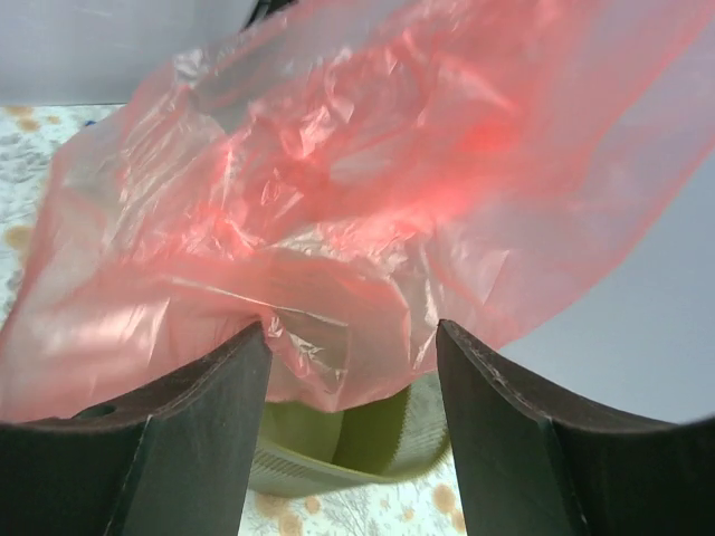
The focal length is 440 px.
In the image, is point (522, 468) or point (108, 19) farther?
point (108, 19)

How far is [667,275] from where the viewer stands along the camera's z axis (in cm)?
59.4

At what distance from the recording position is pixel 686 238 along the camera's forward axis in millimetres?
567

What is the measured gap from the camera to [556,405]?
0.08m

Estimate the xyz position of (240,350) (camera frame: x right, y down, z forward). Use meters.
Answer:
(-0.030, 0.020, 0.113)

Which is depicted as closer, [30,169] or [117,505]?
[117,505]

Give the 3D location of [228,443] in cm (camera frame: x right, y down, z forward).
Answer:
(-2.9, 3.9, 9.9)

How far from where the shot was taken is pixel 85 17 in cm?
68.5

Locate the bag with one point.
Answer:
(369,190)

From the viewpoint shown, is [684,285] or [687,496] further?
[684,285]

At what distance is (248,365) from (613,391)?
738 mm

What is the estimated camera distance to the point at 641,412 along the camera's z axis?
66.4cm

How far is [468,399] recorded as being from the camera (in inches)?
4.26

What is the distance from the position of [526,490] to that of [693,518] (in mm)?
33

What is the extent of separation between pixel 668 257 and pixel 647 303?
2.88 inches

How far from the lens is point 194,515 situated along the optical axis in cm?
8.0

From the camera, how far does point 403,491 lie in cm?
64.8

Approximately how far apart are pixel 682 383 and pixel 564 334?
171 millimetres
